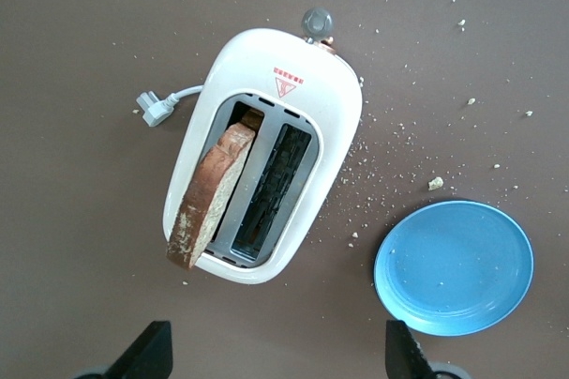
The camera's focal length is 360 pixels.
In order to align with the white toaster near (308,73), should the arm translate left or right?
right
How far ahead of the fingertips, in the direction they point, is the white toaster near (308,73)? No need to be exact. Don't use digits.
one hundred twenty-one millimetres
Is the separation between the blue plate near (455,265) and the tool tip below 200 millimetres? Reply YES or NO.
NO
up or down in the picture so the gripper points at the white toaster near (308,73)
up
